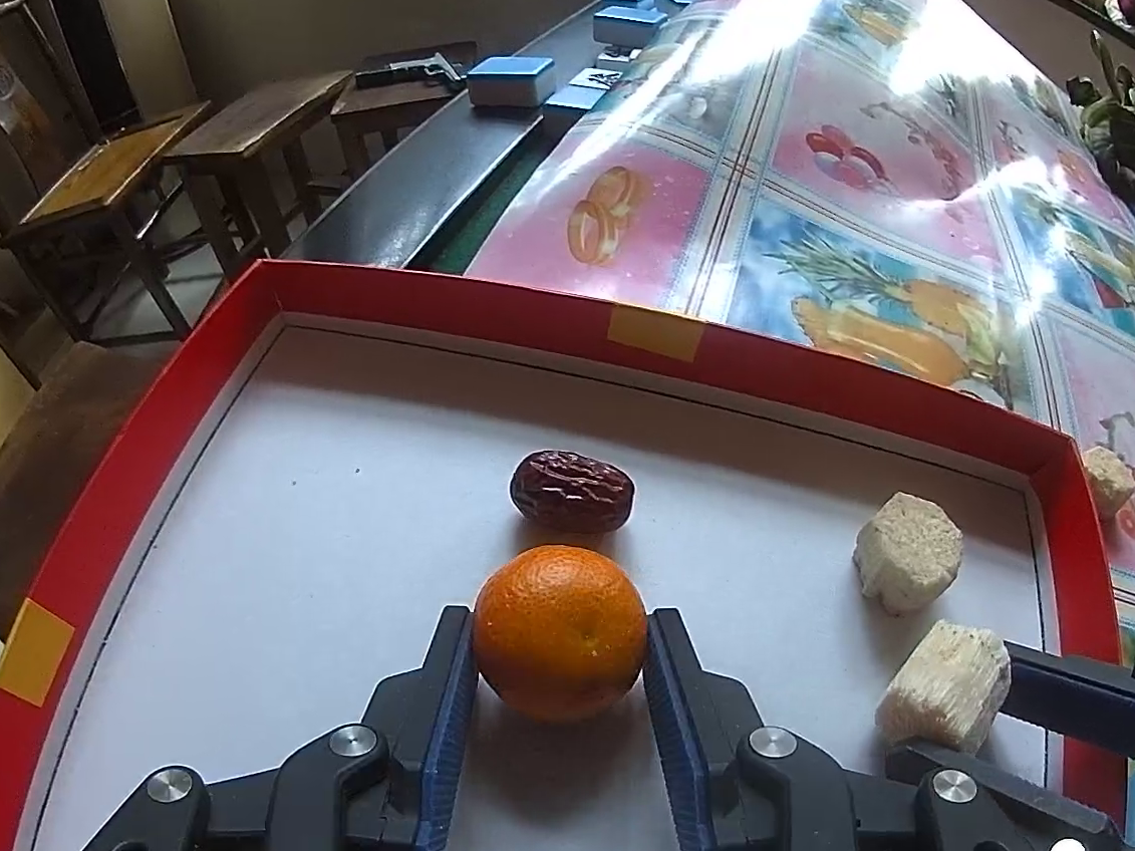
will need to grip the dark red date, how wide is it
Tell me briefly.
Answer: I'd estimate 0.018 m.
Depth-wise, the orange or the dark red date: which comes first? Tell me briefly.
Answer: The orange is closer to the camera.
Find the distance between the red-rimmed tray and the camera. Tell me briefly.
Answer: Depth: 0.141 m.
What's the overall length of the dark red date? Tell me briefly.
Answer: around 0.027 m
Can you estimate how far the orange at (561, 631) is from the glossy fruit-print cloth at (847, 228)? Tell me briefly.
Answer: approx 0.223 m
